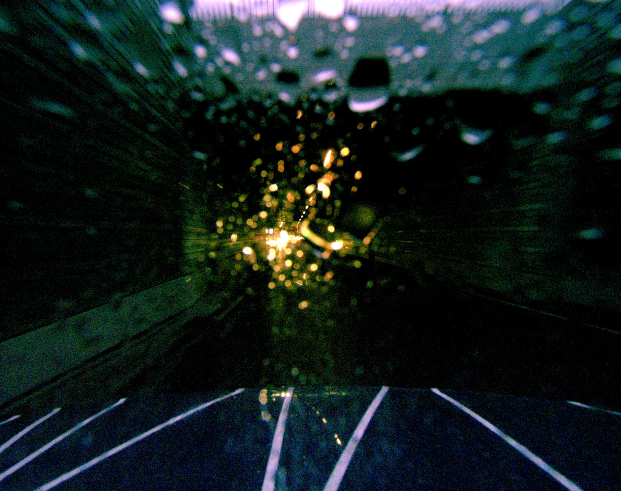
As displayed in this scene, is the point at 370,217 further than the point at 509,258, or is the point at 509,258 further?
the point at 370,217

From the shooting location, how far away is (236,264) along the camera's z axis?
43.6 ft

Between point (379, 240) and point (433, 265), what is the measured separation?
24.8 ft

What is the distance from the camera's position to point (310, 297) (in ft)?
27.4

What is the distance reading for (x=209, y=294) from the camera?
8.70 metres

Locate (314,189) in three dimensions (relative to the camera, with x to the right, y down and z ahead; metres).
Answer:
(0.22, -3.74, 18.80)

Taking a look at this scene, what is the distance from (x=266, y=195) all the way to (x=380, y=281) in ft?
39.3

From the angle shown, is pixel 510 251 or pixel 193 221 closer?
pixel 193 221

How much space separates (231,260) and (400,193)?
944 cm

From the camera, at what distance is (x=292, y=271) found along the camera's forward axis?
15022mm

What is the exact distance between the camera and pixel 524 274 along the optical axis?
283 inches

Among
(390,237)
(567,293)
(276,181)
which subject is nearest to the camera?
(567,293)

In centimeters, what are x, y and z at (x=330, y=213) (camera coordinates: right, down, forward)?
(255, -419, 3733)

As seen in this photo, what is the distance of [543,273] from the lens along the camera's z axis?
6.64 meters

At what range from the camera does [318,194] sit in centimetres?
1990

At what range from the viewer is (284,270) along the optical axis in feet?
52.1

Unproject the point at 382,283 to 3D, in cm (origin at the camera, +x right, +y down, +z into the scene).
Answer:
(263, 142, 1057)

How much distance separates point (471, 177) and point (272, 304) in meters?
7.35

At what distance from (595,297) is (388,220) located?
12002 mm

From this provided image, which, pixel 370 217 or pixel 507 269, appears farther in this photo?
pixel 370 217

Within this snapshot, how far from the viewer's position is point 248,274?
14006mm

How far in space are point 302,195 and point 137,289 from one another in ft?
58.5

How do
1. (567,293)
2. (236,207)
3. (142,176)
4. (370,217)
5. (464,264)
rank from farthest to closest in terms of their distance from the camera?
(370,217) > (236,207) > (464,264) > (567,293) > (142,176)
